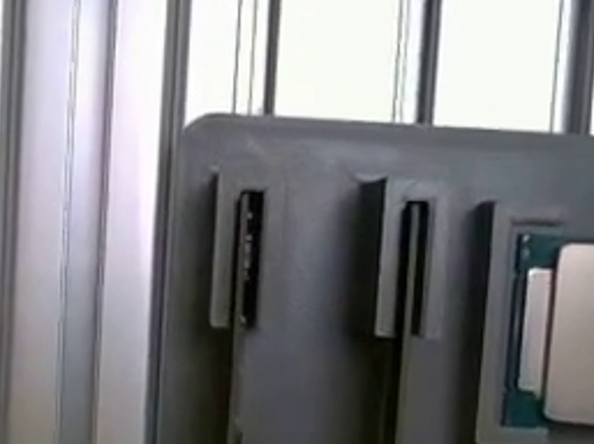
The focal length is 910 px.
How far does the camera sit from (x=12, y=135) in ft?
0.734

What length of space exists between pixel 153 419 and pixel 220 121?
0.249 feet

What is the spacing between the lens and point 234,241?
20.0 centimetres

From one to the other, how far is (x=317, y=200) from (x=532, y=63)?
0.065 m

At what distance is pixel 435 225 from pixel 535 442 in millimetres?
59

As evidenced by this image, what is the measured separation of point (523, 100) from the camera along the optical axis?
24.1 centimetres

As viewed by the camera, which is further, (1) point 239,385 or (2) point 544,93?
(2) point 544,93

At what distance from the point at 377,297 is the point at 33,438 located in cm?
9.3

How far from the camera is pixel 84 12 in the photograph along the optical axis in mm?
230

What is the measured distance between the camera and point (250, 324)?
20.1 cm

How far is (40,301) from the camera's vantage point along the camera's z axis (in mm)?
222

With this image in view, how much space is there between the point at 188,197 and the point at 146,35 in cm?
4.2

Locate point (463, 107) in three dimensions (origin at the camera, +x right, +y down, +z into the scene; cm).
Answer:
(4.0, -2.8, 23.9)

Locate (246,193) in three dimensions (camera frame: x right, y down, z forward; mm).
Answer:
(-11, -6, 197)

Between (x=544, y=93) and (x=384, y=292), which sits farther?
(x=544, y=93)

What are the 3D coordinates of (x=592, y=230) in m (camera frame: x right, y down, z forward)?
(0.071, 0.003, 0.235)

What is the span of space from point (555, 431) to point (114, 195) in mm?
124

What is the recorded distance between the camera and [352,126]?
22.8 centimetres

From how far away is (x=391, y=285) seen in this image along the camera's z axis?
20.4 centimetres

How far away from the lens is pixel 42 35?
22.6cm
